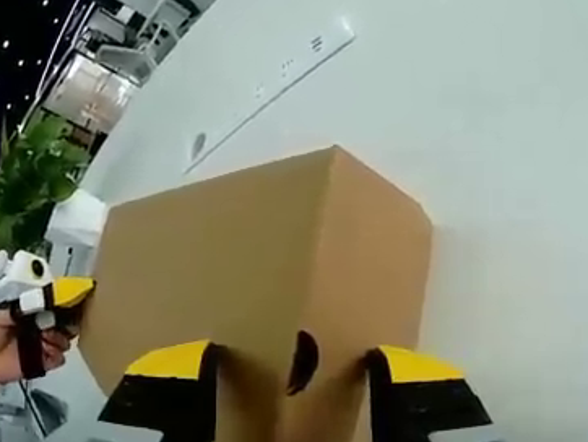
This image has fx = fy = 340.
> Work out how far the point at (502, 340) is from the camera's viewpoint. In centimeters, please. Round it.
13 cm.
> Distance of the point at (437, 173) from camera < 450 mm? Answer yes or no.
yes
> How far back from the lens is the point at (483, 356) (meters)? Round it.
It's 0.14 m away.
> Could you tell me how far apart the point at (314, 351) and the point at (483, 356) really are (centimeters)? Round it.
Around 9 cm.
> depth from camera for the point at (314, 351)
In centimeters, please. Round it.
Its depth is about 10 cm.
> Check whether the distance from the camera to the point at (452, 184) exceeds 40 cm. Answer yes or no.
no
